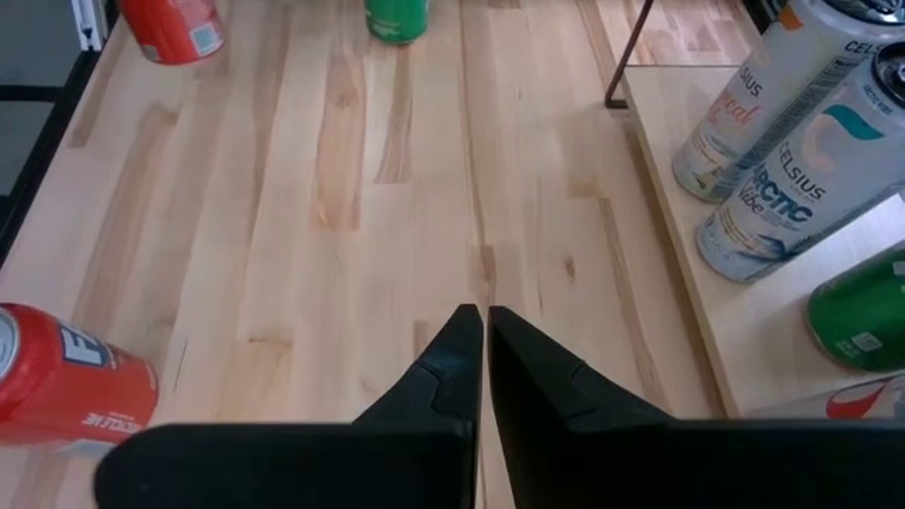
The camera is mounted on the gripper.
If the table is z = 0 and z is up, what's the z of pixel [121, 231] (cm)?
0.0 cm.
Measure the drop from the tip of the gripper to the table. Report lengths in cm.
22.9 cm.
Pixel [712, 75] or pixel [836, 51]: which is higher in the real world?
Pixel [836, 51].
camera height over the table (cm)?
33.4 cm.
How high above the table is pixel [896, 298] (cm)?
11.4 cm.
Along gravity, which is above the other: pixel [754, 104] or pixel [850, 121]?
Pixel [850, 121].
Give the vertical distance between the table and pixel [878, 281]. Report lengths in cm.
10.8 cm.
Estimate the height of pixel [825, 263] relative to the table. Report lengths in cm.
4.7 cm.
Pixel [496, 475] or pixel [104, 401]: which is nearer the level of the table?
Pixel [496, 475].
